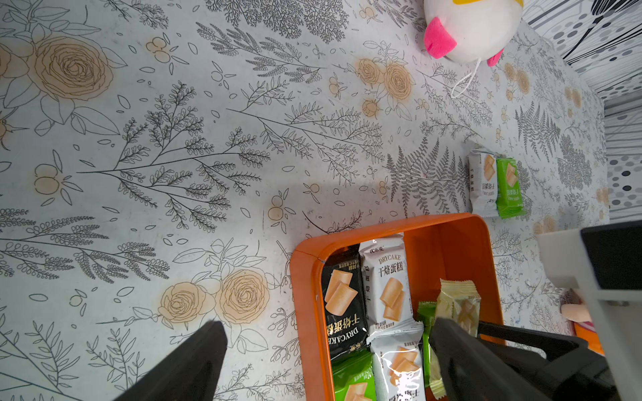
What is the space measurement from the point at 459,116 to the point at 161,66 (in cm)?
33.3

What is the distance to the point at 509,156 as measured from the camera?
351mm

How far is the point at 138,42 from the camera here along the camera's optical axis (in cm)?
16.1

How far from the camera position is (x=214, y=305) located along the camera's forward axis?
16.8 cm

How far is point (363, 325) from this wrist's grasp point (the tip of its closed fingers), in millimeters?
101

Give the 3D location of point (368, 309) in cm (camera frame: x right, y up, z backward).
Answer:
(3.5, -8.3, -18.6)

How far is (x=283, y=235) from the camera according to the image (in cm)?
19.4

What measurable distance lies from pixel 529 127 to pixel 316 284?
0.46 m

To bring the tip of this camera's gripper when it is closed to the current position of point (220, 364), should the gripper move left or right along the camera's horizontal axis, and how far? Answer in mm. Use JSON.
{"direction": "left", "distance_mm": 44}

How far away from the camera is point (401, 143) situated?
0.26m

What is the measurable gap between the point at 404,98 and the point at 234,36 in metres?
0.19

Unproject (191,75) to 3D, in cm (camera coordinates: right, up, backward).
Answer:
(-10.3, 9.1, -17.4)

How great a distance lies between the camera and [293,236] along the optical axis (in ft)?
0.65

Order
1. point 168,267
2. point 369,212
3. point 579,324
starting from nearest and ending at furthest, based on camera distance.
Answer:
point 168,267 → point 369,212 → point 579,324

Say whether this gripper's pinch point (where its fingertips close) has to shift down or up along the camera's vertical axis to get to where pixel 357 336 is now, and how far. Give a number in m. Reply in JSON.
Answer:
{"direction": "down", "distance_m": 0.048}

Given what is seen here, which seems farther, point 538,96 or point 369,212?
point 538,96

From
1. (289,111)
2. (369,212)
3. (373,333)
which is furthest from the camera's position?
(369,212)

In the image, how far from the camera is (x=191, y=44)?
175 millimetres

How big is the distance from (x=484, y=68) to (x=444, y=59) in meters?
0.09

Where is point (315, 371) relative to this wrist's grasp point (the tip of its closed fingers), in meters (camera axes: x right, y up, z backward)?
(-0.007, -0.059, -0.060)

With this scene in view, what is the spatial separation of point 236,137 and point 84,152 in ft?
0.30

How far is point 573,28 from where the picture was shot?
0.42 metres

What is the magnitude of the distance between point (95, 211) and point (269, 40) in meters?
0.18

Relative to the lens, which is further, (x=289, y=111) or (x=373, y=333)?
(x=289, y=111)

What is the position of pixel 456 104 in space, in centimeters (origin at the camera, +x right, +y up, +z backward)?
(17.8, 12.3, -30.7)

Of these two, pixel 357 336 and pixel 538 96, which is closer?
pixel 357 336

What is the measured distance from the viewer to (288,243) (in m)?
0.19
